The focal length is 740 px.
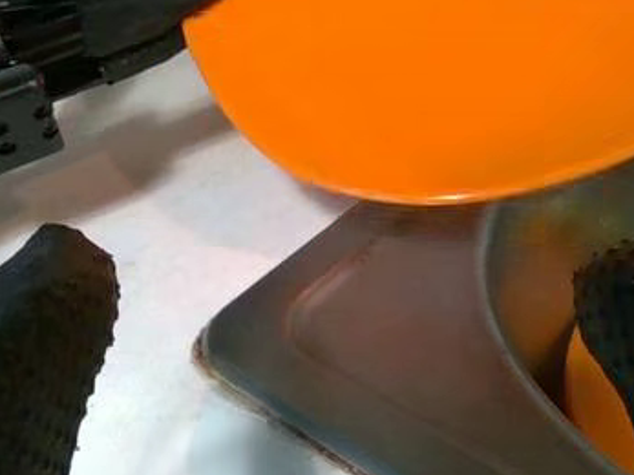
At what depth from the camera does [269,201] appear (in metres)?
0.28

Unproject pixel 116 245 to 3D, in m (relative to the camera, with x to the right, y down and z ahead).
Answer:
(-0.077, 0.003, 0.277)

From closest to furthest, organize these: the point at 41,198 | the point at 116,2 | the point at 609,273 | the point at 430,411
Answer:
the point at 609,273
the point at 430,411
the point at 116,2
the point at 41,198

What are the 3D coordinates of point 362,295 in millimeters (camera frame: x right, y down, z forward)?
(14, 17, 224)

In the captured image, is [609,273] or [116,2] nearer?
[609,273]

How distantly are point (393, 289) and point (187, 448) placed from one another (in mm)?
76

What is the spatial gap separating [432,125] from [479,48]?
0.091ft

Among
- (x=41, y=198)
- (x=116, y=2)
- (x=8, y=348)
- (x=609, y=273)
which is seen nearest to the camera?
(x=8, y=348)

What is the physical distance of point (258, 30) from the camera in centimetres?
24.5

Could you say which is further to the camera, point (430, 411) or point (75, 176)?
point (75, 176)

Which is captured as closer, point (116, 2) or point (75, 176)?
point (116, 2)

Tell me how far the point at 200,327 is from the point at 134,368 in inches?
0.93

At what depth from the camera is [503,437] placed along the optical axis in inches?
6.90

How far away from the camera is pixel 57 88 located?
236mm

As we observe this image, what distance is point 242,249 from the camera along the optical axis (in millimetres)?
259

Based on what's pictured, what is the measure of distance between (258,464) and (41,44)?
0.14m

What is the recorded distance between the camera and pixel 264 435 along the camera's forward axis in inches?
7.70

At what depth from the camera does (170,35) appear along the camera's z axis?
24.7 cm

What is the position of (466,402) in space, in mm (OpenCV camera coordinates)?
(38, 42, 186)

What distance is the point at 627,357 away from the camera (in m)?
0.09

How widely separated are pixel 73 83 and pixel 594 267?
0.19 meters

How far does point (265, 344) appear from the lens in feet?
0.70

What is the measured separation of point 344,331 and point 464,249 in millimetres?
49
